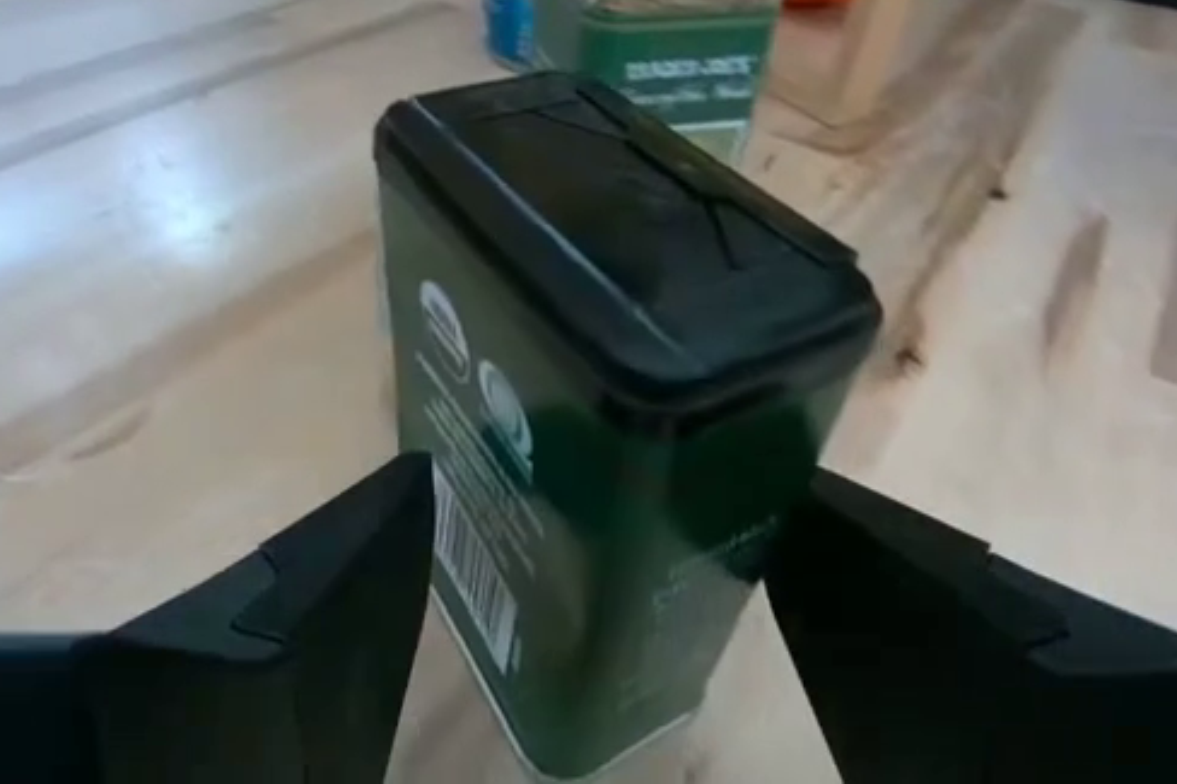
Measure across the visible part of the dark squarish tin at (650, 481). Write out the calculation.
Actual size ≈ 8.7 cm
Edge pixels: (611, 91), (675, 722)
Size in pixels = √((675 − 611)² + (722 − 91)²) = 634 px
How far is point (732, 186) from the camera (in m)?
0.084
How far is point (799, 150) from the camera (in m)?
0.271
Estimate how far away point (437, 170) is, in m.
0.085
